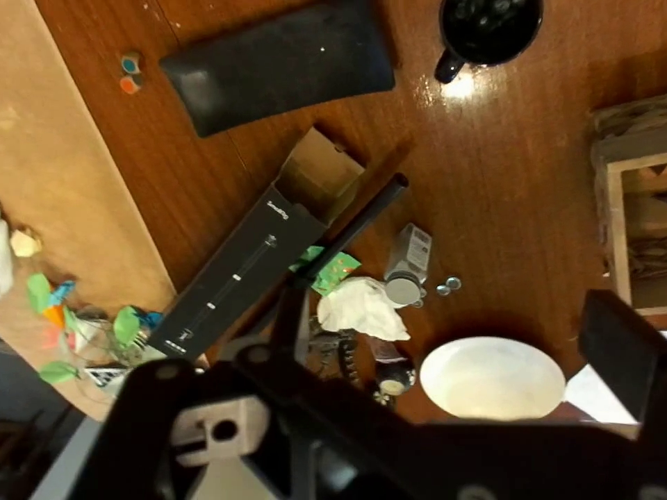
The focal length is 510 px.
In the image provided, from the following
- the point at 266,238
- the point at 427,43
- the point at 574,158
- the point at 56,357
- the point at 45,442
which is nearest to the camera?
the point at 427,43

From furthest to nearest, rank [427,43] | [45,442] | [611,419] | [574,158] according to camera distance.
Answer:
[45,442] > [611,419] > [574,158] > [427,43]

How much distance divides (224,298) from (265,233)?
150 millimetres

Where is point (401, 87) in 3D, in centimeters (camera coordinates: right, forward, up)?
(7.6, 56.7, 18.2)

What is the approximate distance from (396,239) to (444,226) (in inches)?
2.62

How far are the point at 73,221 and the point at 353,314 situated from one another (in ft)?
1.545

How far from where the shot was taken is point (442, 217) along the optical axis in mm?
663

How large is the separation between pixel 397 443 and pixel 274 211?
1.862 ft

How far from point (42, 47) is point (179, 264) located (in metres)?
0.354

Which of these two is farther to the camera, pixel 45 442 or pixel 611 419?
pixel 45 442

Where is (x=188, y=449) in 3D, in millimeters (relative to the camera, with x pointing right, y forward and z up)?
(-31, 110, -43)

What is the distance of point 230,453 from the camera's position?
0.115 m

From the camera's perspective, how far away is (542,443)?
89 mm

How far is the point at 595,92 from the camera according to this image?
52.0 centimetres

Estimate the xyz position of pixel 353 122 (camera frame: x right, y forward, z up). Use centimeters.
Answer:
(2.5, 60.8, 15.2)

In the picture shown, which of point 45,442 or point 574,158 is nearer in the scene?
point 574,158

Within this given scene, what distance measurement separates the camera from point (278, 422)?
0.337 ft

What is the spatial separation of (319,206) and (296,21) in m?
0.231

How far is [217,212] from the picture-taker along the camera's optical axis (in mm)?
750

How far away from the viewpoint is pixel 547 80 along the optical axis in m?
0.525

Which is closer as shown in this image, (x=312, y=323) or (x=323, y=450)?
(x=323, y=450)

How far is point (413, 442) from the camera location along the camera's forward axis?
8.0cm

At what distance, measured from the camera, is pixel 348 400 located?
92 mm
